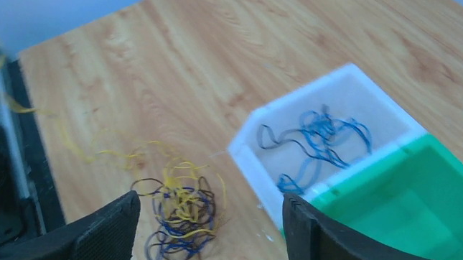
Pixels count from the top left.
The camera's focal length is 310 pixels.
Question: Which way should I slide the crop box to centre the white plastic bin located at (344, 90), right or left?
[A] right
[B] left
Answer: A

Question: Should the camera swing left or right to carry the green plastic bin located at (415, 202) away from the centre of the view?
[A] left
[B] right
Answer: A

